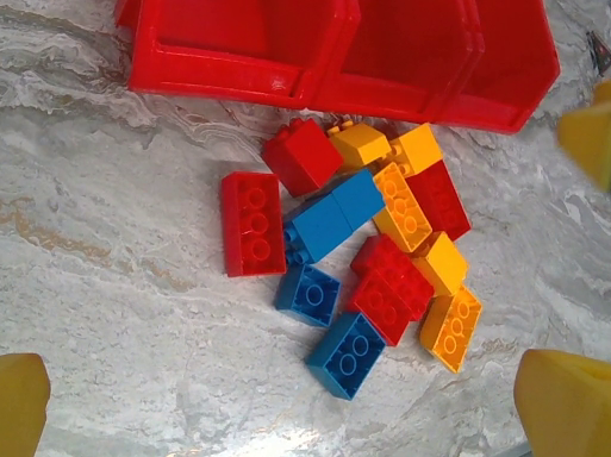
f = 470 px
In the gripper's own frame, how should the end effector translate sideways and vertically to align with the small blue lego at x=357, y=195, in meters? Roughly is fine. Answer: 0.05 meters to the right, 0.06 meters down
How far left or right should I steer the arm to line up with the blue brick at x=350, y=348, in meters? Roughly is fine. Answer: 0.05 meters to the right
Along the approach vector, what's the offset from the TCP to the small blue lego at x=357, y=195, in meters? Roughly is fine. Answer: approx. 0.23 meters
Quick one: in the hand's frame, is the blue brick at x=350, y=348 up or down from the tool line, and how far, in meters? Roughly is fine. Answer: 0.15 meters down
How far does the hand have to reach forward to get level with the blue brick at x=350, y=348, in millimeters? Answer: approx. 168 millimeters
